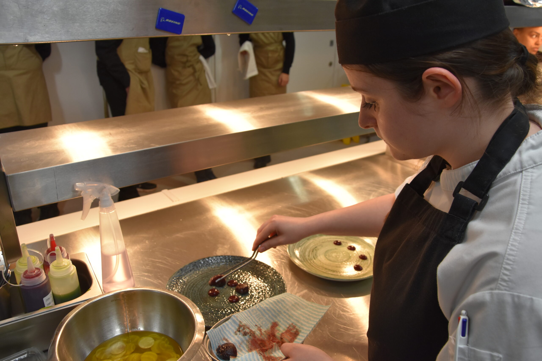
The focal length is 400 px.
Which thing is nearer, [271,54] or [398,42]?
[398,42]

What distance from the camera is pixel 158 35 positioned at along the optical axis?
859 millimetres

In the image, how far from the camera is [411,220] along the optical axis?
3.07 ft

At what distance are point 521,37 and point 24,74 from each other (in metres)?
3.62

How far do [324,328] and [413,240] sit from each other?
35 centimetres

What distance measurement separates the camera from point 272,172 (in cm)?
200

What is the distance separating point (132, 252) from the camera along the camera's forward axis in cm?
130

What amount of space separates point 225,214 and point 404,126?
3.08 feet

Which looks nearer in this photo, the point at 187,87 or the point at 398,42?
the point at 398,42

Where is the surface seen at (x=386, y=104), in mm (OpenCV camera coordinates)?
(222, -147, 771)

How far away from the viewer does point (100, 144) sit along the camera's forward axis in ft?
3.20

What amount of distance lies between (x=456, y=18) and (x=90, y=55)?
167 inches

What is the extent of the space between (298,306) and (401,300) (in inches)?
10.8

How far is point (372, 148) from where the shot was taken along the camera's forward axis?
7.56 feet

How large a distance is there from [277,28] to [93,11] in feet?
1.43

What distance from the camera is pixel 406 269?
0.87 m

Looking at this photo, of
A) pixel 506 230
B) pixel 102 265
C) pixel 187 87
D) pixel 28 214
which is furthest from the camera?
pixel 187 87

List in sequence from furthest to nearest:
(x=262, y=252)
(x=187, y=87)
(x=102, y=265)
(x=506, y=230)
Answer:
(x=187, y=87), (x=262, y=252), (x=102, y=265), (x=506, y=230)

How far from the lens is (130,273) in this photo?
3.53 feet

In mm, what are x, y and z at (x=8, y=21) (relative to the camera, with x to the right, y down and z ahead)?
(-453, -274, 694)

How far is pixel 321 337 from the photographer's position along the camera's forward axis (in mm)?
1015

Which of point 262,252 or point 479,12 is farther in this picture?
point 262,252

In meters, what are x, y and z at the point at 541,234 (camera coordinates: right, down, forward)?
(0.42, 0.08, 0.62)
